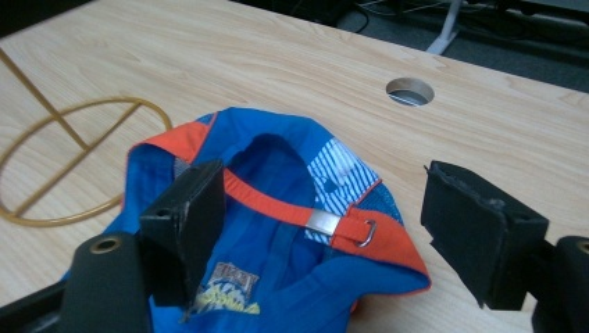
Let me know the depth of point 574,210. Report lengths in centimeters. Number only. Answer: 22.3
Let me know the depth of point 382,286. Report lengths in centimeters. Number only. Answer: 16.5
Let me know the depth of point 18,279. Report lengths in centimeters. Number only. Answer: 20.9
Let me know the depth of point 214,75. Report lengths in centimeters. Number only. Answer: 35.8
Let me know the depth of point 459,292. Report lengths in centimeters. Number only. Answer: 19.1
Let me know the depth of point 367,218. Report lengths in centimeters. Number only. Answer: 19.5
